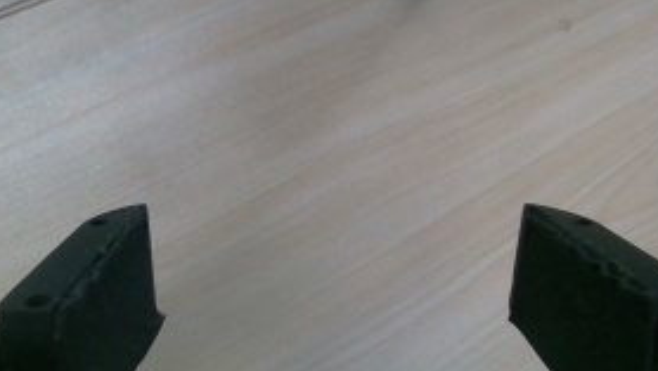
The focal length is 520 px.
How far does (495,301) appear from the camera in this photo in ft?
0.649

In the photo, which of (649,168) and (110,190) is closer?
(110,190)

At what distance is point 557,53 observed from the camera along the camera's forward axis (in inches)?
8.63

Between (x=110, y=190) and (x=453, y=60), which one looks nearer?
(x=110, y=190)

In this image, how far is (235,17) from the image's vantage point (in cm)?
16.7

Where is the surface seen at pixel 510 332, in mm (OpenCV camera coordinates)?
(68, 56, 199)

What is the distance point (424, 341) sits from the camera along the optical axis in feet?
0.607

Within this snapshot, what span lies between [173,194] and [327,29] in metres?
0.078

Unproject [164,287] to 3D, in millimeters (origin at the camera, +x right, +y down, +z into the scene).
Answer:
(-51, 31, 153)

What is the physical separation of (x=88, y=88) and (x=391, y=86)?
0.334 feet

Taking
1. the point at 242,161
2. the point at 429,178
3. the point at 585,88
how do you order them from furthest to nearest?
the point at 585,88
the point at 429,178
the point at 242,161

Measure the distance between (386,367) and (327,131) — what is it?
84mm

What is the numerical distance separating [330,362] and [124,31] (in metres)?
0.125

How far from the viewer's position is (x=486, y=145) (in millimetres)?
202

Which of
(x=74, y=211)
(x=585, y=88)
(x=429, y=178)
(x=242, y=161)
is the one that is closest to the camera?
(x=74, y=211)

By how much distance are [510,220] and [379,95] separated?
7.1 centimetres

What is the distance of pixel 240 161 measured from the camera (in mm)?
165

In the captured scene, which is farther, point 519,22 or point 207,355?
point 519,22

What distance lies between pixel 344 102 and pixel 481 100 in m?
0.058

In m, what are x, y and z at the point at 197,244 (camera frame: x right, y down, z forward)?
(-0.041, 0.019, 0.158)

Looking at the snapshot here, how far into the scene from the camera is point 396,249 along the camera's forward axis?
0.603ft

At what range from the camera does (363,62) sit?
0.184 m

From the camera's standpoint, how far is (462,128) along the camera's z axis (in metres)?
0.198
